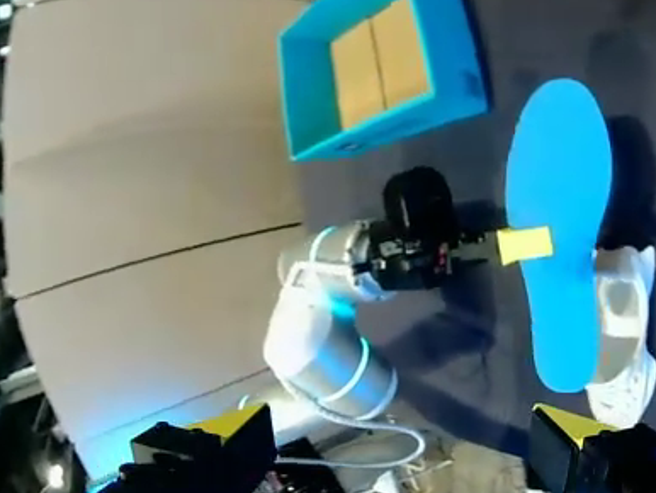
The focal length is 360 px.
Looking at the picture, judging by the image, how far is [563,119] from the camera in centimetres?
21.7

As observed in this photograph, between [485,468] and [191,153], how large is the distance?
2299mm

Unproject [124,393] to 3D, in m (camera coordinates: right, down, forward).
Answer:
(-1.115, 0.716, 1.557)

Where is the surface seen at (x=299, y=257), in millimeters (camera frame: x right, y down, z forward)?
(-37, 14, 465)

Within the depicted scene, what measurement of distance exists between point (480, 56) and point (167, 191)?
5.193 feet

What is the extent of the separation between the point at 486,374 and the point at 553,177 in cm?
47.2

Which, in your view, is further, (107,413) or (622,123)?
(107,413)

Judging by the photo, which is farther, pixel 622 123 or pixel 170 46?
pixel 170 46

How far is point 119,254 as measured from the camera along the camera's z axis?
1.541 meters

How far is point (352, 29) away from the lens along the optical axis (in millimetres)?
694

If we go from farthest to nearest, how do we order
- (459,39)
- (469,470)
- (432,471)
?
(432,471)
(469,470)
(459,39)

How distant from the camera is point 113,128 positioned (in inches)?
57.65

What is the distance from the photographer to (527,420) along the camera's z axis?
0.511m

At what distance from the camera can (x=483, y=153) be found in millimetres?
512

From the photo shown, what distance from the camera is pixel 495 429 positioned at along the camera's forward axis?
0.574 meters

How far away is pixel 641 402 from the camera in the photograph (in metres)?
0.289

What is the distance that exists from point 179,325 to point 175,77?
126.9cm
